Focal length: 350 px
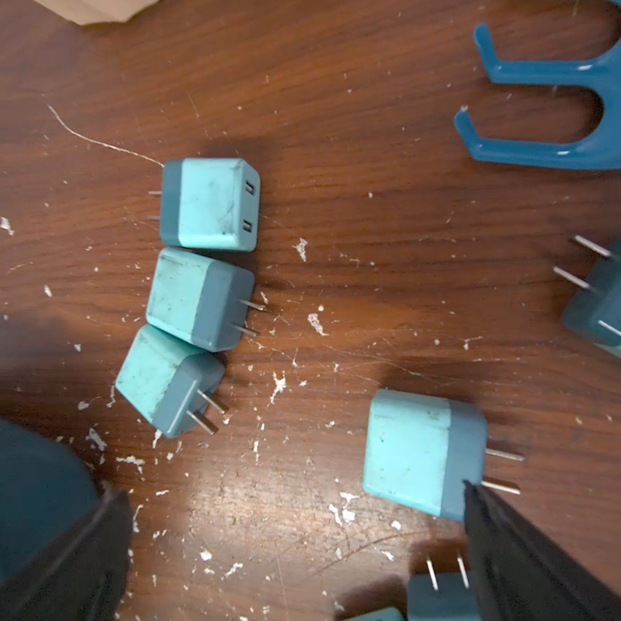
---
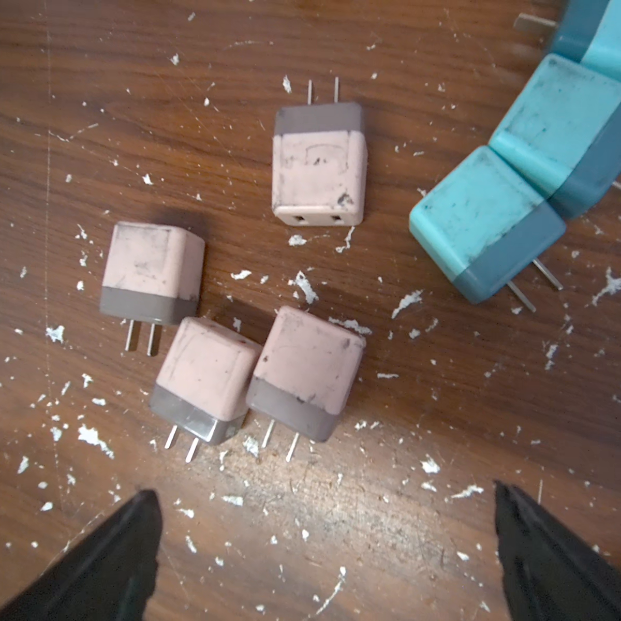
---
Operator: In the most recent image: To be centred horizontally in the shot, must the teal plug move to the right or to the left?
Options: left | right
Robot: left
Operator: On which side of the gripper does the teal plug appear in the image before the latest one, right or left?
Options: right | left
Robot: left
